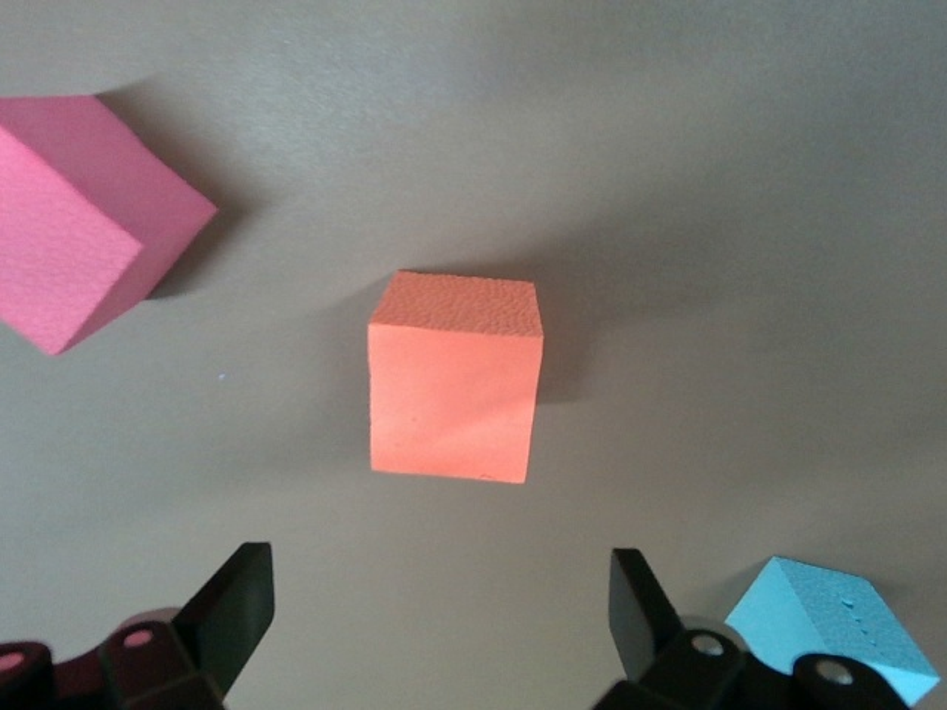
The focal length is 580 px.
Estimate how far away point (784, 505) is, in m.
0.297
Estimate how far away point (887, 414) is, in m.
0.271
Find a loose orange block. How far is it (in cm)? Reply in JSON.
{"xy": [453, 382], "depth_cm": 20.3}
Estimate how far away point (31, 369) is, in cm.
27.3
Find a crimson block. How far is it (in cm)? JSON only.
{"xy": [74, 222], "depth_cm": 18.3}
